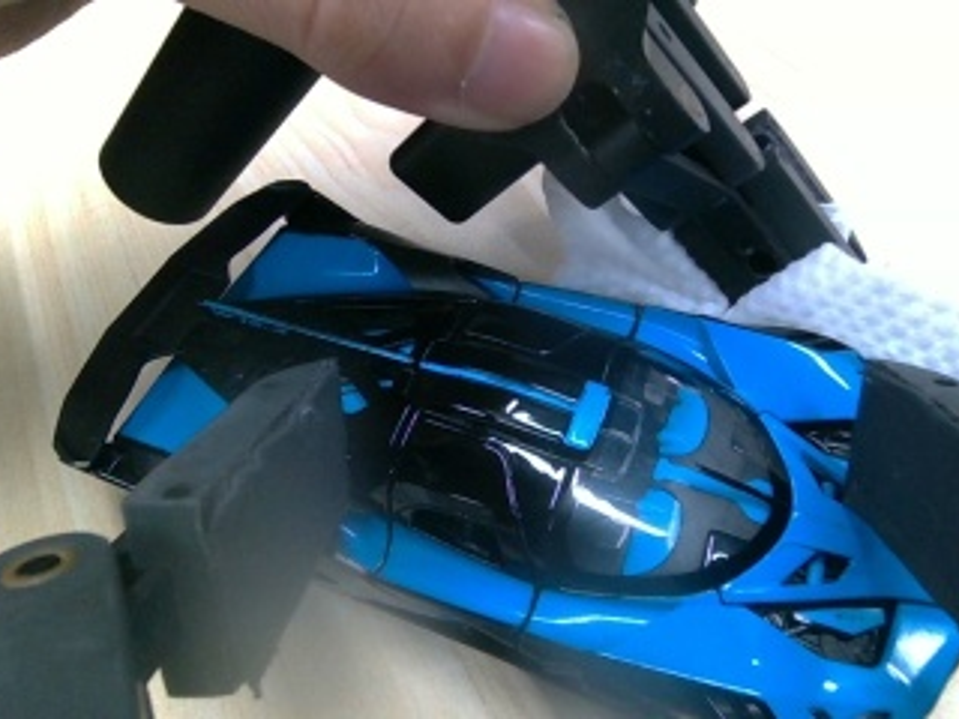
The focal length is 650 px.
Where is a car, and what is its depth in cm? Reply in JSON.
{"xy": [600, 522], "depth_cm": 9.4}
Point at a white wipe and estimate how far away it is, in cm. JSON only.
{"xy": [840, 298], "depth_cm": 11.9}
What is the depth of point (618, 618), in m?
0.09
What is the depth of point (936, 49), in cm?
20.1
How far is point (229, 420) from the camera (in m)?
0.07
